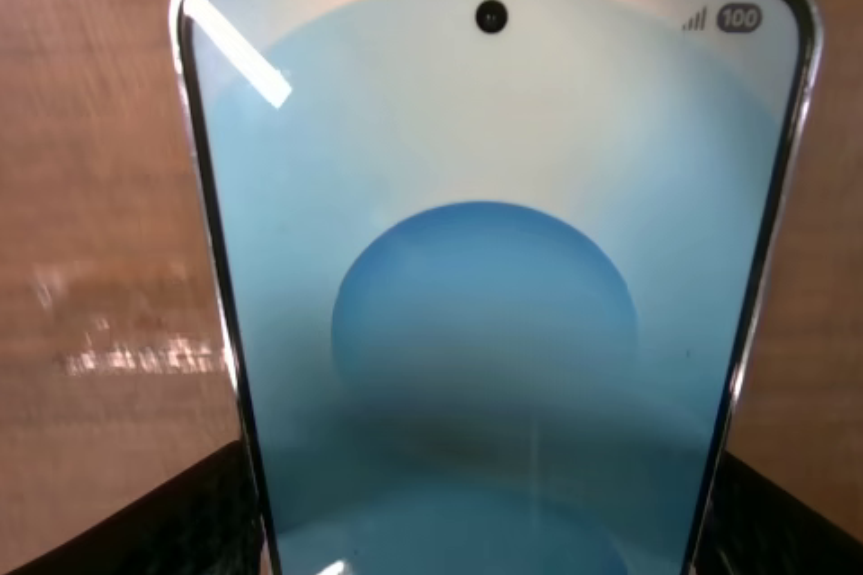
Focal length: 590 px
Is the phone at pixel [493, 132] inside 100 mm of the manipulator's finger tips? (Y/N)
Y
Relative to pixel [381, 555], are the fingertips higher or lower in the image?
higher
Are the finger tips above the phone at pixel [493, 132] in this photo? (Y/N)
N
